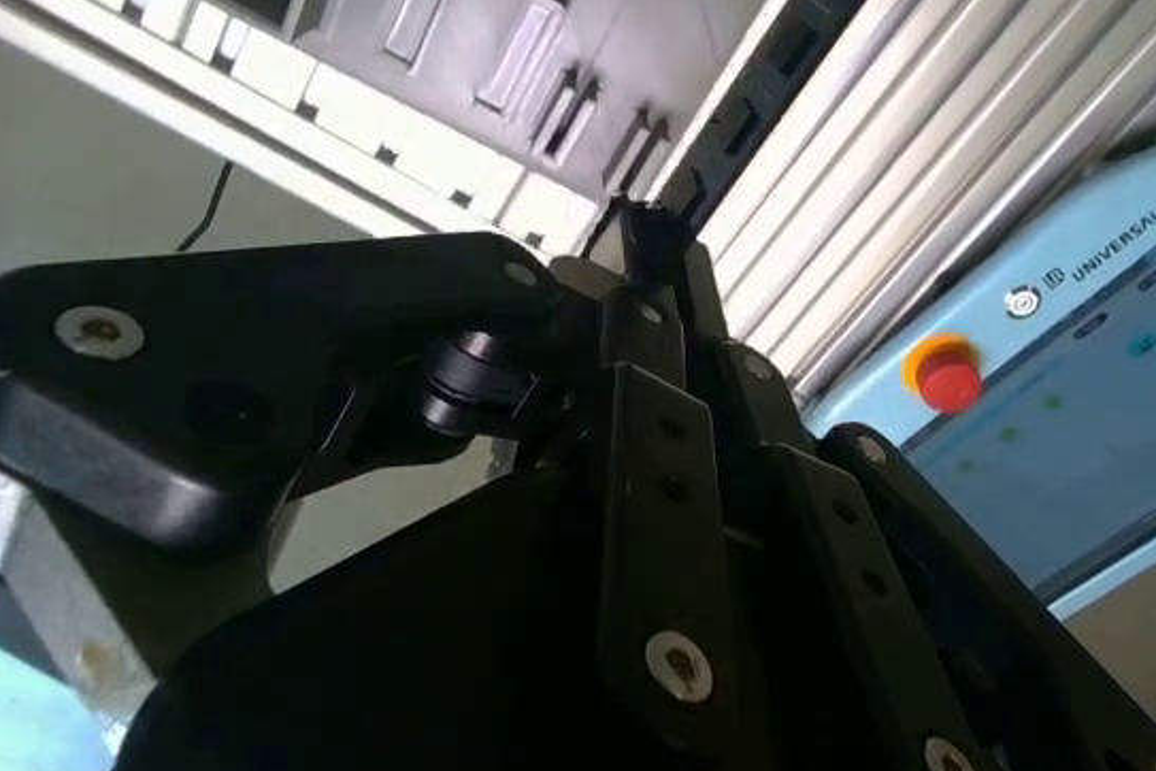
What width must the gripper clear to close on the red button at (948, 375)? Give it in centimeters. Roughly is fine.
My estimate is 3 cm.
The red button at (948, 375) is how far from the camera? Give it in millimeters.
That's 393 mm.
